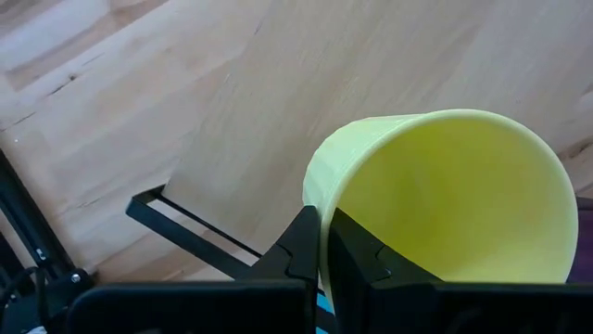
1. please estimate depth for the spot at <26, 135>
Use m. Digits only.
0.333
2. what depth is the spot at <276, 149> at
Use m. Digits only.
0.184
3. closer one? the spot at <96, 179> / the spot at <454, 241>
spot at <454, 241>
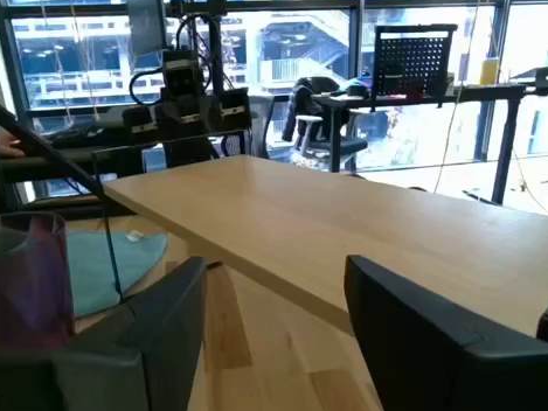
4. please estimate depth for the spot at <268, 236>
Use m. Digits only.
0.258
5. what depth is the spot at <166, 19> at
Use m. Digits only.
1.111
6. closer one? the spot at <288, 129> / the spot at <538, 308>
spot at <538, 308>
